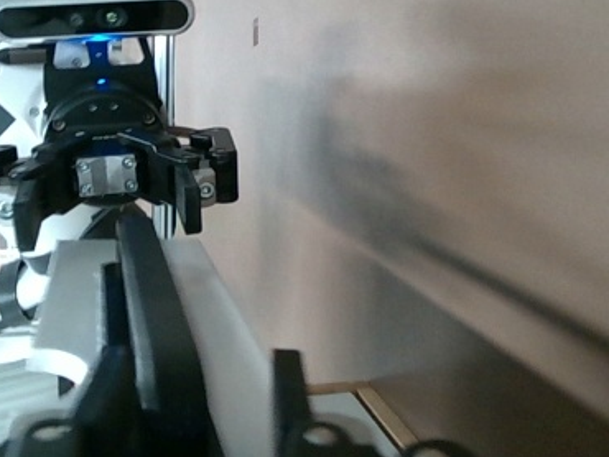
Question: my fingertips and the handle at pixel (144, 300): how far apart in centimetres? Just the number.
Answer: 2.9

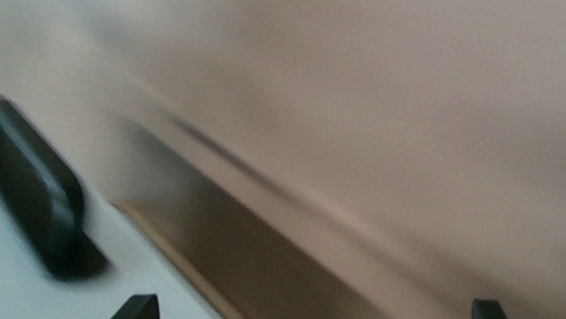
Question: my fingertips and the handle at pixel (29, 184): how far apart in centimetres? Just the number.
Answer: 18.4

